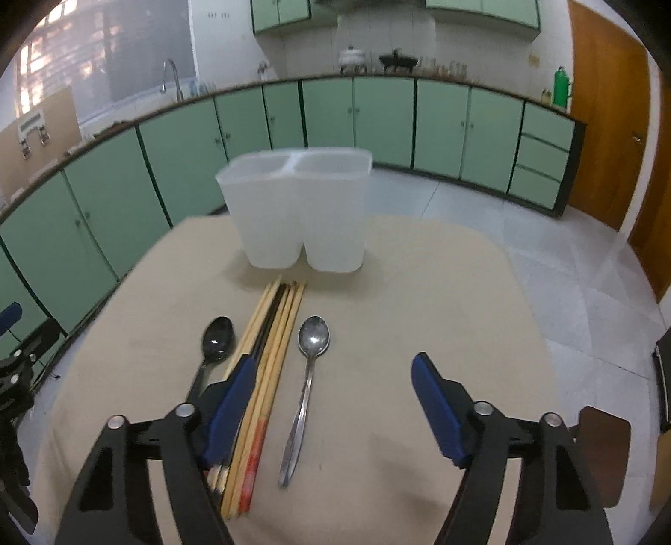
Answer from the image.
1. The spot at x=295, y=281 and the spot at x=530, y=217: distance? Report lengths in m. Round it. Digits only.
1.8
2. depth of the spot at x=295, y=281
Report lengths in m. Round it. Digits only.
0.3
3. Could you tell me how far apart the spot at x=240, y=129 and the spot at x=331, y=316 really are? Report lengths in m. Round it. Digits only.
1.6
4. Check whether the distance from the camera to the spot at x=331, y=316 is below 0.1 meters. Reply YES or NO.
NO
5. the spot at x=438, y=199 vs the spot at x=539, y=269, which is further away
spot at x=438, y=199
